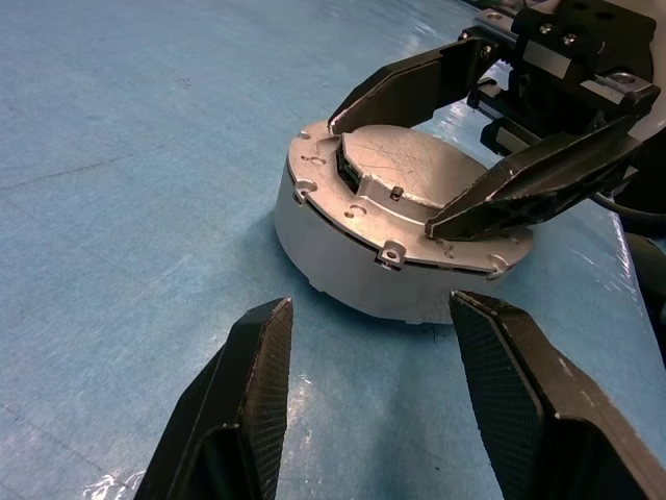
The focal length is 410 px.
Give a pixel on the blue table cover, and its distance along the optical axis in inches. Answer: 125,155, 6.6 in
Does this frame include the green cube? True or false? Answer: false
